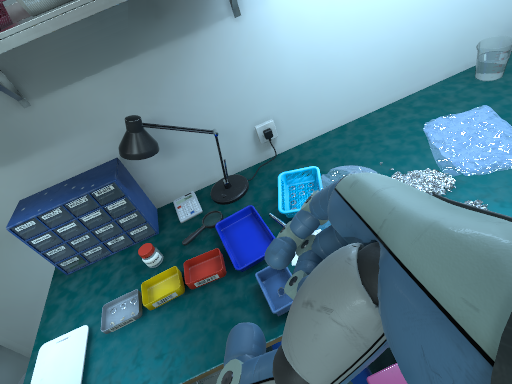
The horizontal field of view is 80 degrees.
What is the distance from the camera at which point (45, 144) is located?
1.084 metres

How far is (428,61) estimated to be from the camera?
135.9cm

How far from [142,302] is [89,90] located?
73.6 centimetres

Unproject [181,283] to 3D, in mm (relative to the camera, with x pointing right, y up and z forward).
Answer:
(-241, -296, 978)

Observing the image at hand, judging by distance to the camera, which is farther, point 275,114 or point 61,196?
point 275,114

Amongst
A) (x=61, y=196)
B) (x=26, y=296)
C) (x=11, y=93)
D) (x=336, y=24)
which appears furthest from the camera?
(x=26, y=296)

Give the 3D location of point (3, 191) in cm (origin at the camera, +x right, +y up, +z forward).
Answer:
(-94.9, 0.2, 113.7)

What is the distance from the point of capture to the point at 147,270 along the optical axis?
3.614 feet

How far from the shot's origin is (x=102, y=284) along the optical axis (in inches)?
44.04

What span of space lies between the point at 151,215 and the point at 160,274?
29.9 centimetres

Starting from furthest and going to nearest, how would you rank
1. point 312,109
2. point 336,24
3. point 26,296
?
1. point 26,296
2. point 312,109
3. point 336,24

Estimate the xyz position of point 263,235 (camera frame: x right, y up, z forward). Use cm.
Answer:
(2.6, -15.2, 105.4)

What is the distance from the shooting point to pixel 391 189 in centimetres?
8.9

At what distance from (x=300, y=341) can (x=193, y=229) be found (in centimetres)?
114.0

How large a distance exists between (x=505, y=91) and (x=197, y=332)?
1467mm

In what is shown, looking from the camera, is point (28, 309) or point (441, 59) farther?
point (28, 309)

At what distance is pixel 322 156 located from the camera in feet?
4.163

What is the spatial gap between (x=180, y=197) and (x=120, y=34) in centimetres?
64.7

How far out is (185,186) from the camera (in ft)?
4.475

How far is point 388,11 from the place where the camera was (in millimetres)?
1172

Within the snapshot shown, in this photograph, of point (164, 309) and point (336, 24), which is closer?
point (164, 309)

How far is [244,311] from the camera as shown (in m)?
0.874

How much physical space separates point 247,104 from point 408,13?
732 mm
